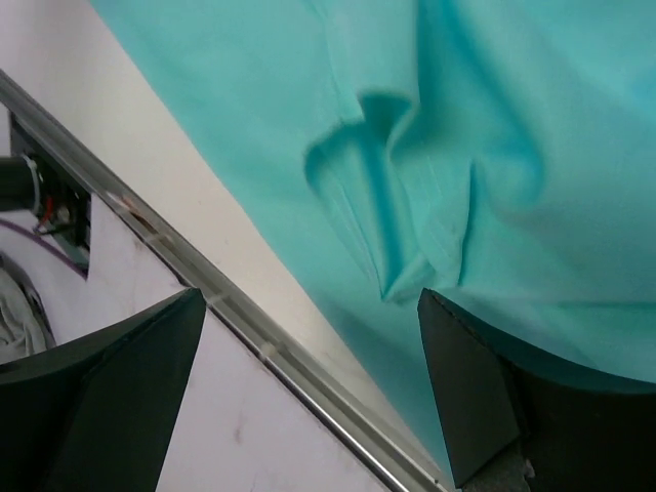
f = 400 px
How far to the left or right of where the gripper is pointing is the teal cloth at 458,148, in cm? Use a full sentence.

The sideways correction needed to align the end effector with the teal cloth at 458,148 is 6.1 cm right.

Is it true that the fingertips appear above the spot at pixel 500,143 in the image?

No.

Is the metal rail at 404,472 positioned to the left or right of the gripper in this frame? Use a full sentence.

Relative to the end effector, the metal rail at 404,472 falls on the right.

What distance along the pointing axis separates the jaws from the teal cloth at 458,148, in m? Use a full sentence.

Depth-wise, along the approach, the teal cloth at 458,148 lies in front of the fingers by 0.061 m.

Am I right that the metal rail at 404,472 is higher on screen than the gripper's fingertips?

No.

